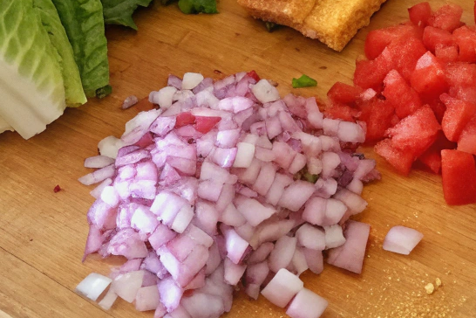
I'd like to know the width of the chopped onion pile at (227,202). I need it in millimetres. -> Approximately 129 mm.
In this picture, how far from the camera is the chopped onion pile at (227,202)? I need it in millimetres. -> Approximately 531 mm.
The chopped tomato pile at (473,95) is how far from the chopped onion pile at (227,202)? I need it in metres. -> Approximately 0.122 m.
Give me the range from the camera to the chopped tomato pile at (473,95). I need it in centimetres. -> Approximately 55.9 cm.
